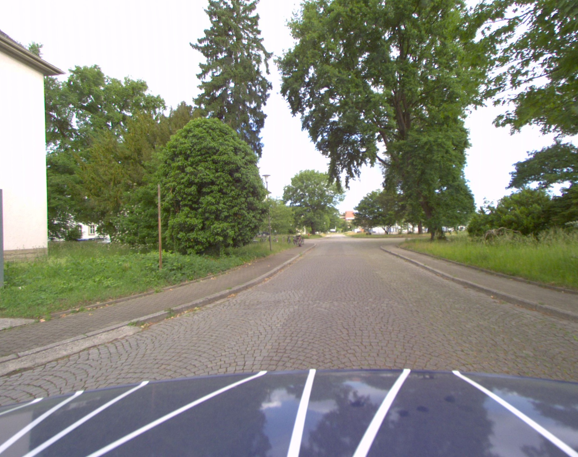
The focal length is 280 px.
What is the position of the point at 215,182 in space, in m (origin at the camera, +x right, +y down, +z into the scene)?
(-3.12, -2.00, 12.51)

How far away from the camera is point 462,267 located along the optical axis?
10.4 m

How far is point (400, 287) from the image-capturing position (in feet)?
25.9

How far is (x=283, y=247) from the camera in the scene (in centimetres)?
2461

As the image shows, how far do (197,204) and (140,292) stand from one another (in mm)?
5900

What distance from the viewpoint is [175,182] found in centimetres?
1271

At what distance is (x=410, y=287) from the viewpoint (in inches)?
310

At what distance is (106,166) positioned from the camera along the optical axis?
789 inches

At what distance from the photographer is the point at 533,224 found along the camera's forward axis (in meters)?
14.8

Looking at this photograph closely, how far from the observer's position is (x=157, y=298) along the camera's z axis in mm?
7527

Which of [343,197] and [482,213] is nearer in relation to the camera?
[482,213]

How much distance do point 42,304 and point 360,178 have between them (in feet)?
110

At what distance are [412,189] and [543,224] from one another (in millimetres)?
8540

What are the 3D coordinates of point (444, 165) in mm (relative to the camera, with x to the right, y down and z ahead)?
(12335, -4923, 20944)

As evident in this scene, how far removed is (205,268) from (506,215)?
1756 centimetres

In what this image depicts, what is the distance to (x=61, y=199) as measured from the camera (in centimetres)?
2775

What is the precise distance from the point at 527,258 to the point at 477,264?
1531 millimetres

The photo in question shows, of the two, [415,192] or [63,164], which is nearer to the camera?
[415,192]

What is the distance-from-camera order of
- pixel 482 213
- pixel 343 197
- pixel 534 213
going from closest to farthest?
pixel 534 213 → pixel 482 213 → pixel 343 197

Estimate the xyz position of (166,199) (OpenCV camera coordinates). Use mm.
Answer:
(-5645, -1333, 13639)

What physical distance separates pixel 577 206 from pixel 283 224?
149ft

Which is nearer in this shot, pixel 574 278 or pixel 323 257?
pixel 574 278

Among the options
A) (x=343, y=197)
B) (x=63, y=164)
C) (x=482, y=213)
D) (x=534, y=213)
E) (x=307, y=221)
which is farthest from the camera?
(x=307, y=221)
